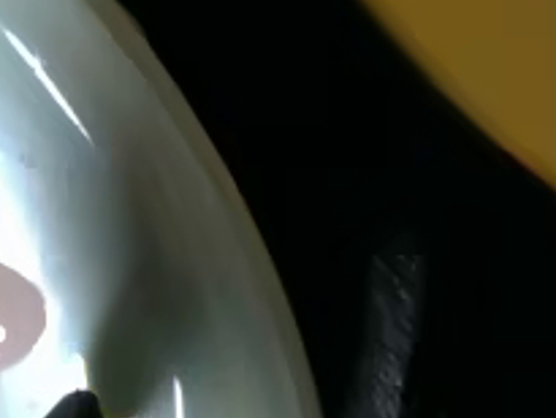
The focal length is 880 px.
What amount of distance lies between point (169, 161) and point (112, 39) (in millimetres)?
13

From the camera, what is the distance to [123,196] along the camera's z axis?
0.085 m

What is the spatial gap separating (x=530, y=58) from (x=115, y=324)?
0.160 feet

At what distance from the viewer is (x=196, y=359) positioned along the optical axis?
0.092 metres

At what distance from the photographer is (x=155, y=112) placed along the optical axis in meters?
0.081

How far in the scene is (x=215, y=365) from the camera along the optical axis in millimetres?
92

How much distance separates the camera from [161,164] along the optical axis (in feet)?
0.273

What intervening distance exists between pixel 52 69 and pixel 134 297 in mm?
25

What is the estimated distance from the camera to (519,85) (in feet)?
0.239

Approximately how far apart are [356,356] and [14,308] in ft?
0.121

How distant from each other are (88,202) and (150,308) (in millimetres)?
13

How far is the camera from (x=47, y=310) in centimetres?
9.3

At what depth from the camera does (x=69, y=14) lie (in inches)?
3.08

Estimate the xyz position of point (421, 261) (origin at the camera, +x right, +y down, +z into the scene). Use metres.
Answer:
(0.015, 0.005, 0.092)

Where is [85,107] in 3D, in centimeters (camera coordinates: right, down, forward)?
(-1.8, -1.0, 8.2)

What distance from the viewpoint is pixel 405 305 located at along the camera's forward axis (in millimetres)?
94

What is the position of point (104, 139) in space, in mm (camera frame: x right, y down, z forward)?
(-17, -7, 83)
